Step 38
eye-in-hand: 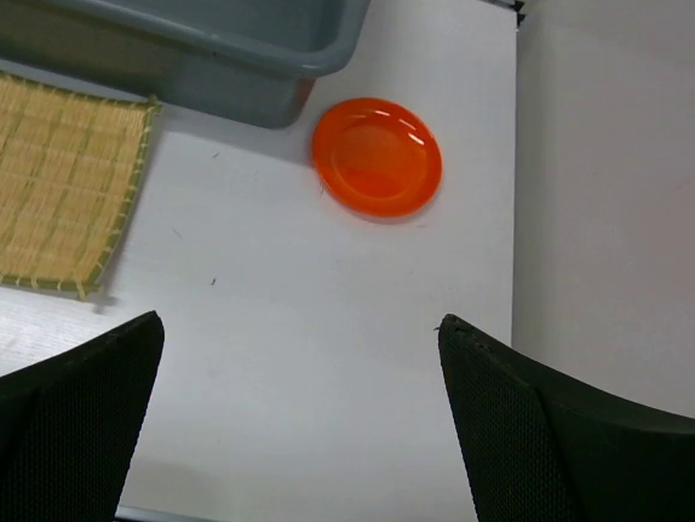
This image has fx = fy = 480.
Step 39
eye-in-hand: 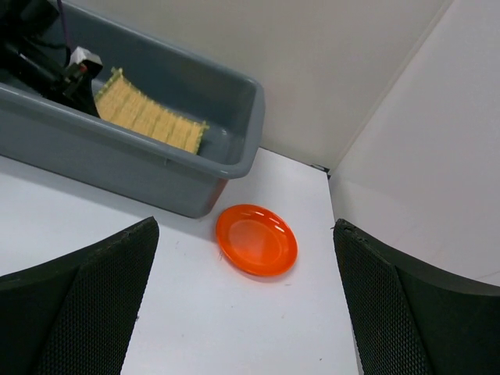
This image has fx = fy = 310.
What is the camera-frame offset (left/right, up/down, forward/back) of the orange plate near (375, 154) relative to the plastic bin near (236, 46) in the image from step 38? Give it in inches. Right 5.2 inches, down 2.1 inches, forward 6.1 inches.
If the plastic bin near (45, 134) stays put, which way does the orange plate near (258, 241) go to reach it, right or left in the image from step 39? Left.
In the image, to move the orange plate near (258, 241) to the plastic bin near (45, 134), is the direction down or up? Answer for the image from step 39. Up.
